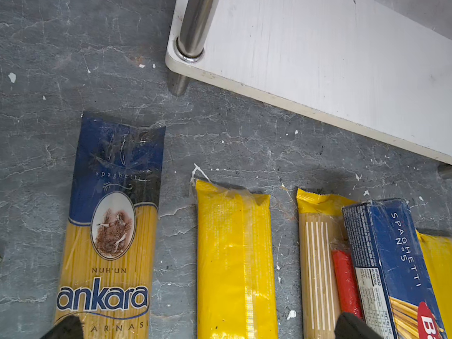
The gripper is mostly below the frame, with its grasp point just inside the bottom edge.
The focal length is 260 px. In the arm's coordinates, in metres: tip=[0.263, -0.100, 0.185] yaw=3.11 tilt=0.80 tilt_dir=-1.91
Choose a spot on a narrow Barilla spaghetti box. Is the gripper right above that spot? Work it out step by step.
Narrow Barilla spaghetti box: at (396, 291)
Going straight down, the gripper lands at: (154, 293)
Gap right in the picture ≈ 0.217 m
Gap up in the picture ≈ 0.000 m
Picture right, in the arm's axes = (cos(yaw), sin(yaw)) = (cos(3.11), sin(3.11)) = (-1.000, 0.032)
Picture up, in the arm's axes = (-sin(yaw), cos(yaw)) = (-0.032, -1.000)
Move = gap right × picture right + gap up × picture up = 0.217 × (-1.000, 0.032) + 0.000 × (-0.032, -1.000) = (-0.217, 0.007) m
New position = tip + move = (0.263, -0.100) + (-0.217, 0.007) = (0.046, -0.093) m
Length of the move = √((-0.217)² + 0.007²) = 0.217 m
Lined up (within 0.02 m)? 0.217 ≥ 0.02, so no
